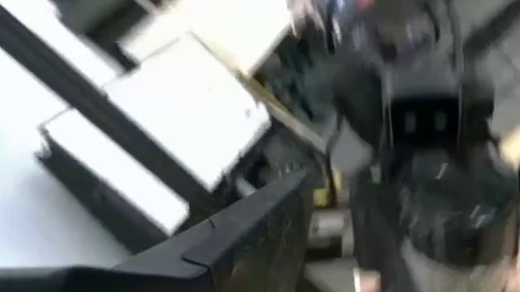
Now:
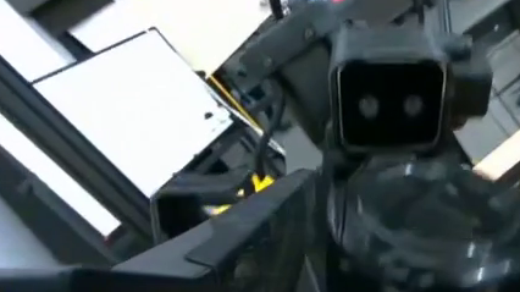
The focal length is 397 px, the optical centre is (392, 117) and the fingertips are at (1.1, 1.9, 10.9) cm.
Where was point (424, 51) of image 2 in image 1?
[445, 87]
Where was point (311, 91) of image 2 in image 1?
[364, 108]
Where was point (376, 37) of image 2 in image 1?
[411, 77]
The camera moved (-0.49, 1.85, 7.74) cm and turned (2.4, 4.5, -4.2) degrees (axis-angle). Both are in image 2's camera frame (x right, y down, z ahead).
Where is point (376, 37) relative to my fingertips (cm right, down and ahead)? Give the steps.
In image 1: (411, 77)
Lens distortion: small
With the camera's turn undone = (411, 77) rotated by (-2.4, -4.5, 4.2) degrees = (382, 94)
Parallax in y = 94 − 37 = 57 px
Pixels from centre = 94 − 117 = -23 px
Depth = (focal length × move down − pixels from centre × move ahead) ÷ parallax = (397 × 1.85 − (-23) × 7.74) ÷ 57 = (734.45 − (-178.02)) ÷ 57 = 912.47 ÷ 57 = 16.0 cm
Right of the camera = (x − centre x) × depth ÷ focal length = (376 − 392) × 16.0 ÷ 397 = -0.6 cm
Down from the camera = (y − centre y) × depth ÷ focal length = (37 − 117) × 16.0 ÷ 397 = -3.2 cm
From the fingertips = (right, down, depth) − fingertips = (-0.6, -3.2, 16.0) − (1.1, 1.9, 10.9) = (-1.7, -5.1, 5.1) cm
Would the fingertips close on that exact spot? no
